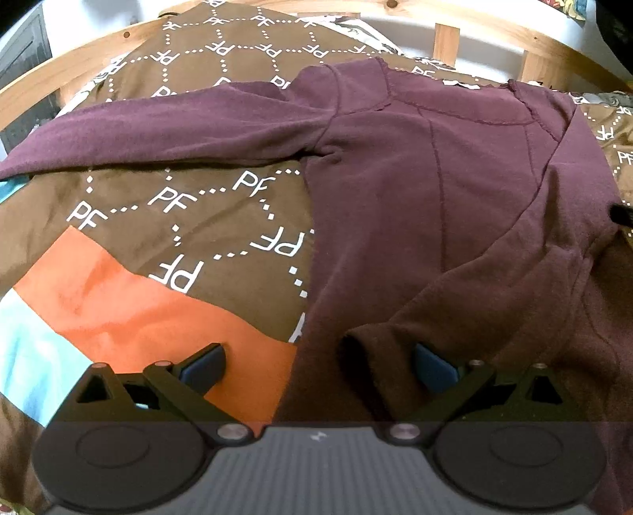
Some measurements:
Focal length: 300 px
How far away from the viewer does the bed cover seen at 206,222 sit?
211 mm.

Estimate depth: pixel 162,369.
86 mm.

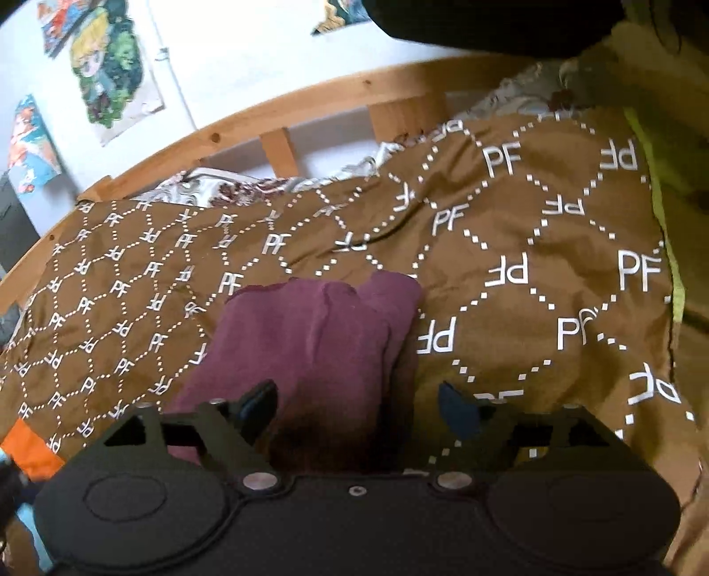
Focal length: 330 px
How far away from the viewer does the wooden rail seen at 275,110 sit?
457 mm.

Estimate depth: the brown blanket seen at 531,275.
212 mm.

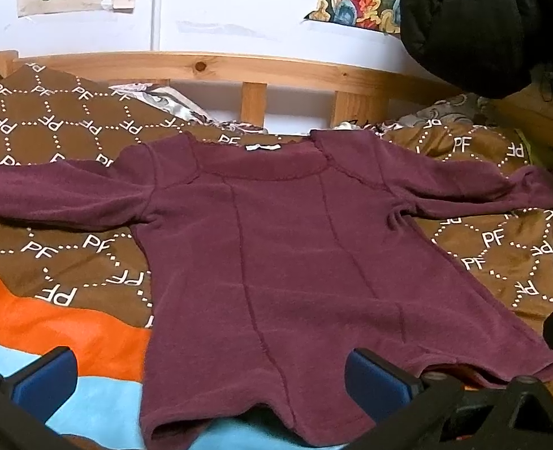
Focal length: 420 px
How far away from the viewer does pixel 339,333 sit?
353 mm.

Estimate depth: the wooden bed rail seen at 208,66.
756 mm.

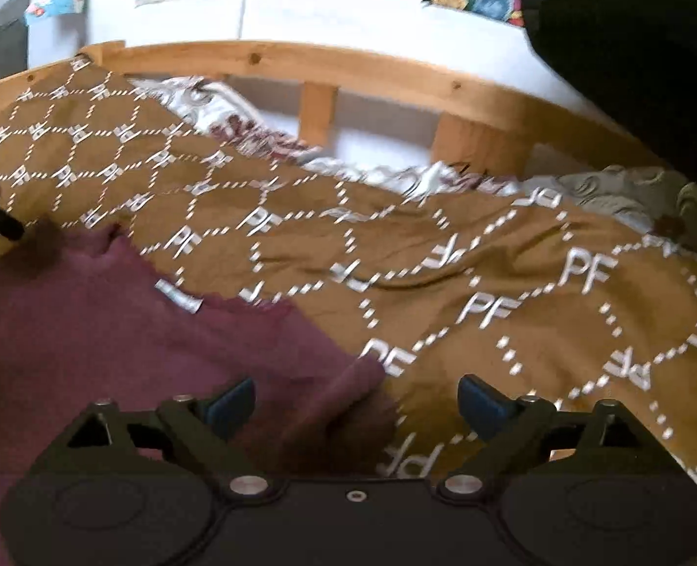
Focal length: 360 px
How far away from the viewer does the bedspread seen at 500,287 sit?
222 mm.

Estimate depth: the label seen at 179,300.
259 mm.

